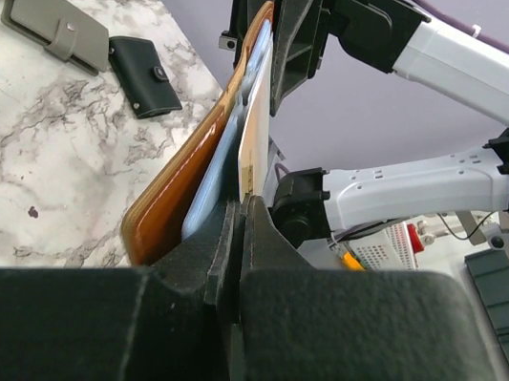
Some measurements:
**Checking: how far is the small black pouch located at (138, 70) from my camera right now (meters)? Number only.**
0.464

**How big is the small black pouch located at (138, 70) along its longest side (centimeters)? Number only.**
10.7

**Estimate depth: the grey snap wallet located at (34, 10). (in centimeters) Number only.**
36.1

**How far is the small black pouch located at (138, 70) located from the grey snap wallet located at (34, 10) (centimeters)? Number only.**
12.8

